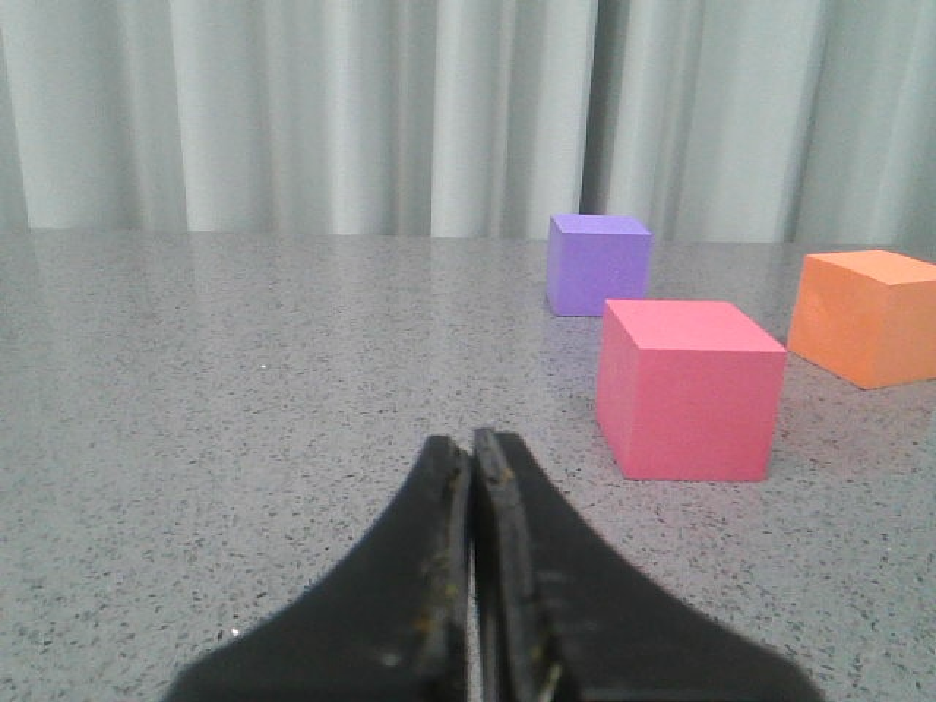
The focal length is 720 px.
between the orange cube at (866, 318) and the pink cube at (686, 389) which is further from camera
The orange cube.
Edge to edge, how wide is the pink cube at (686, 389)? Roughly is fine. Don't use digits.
Three inches.
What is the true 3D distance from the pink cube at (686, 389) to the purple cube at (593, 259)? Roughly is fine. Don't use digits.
Eight inches.
